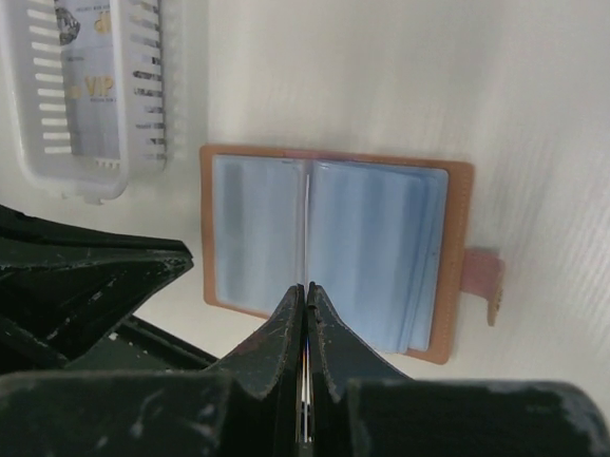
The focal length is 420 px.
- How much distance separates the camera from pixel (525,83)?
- 0.176 m
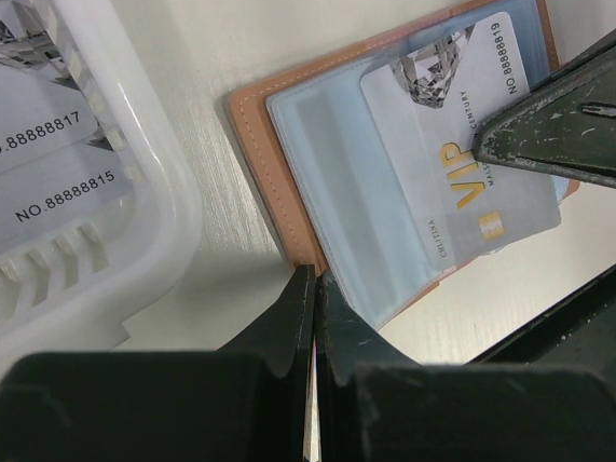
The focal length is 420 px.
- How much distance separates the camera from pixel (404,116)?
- 0.151 m
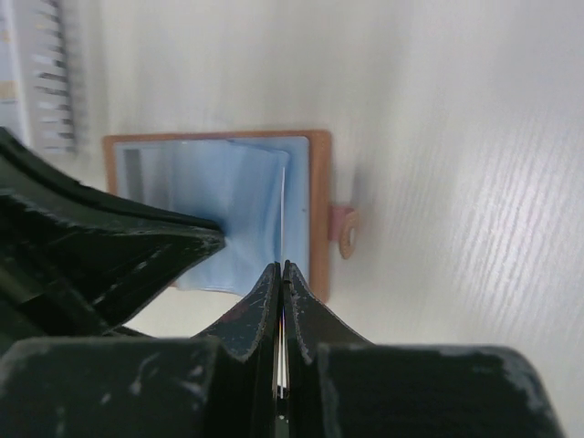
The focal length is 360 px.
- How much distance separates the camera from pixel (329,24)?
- 0.188 m
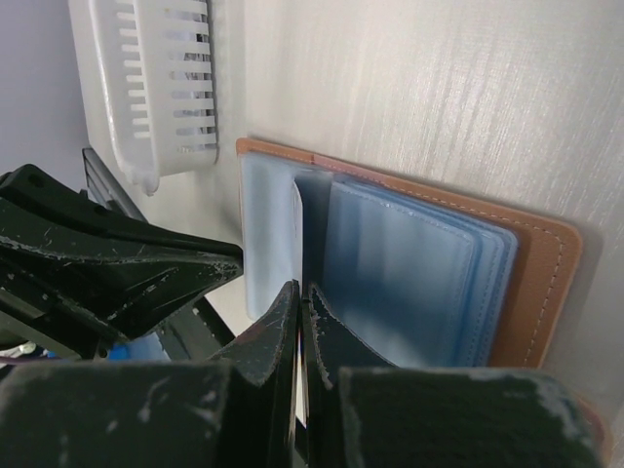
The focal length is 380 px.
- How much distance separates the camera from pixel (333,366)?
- 0.072 m
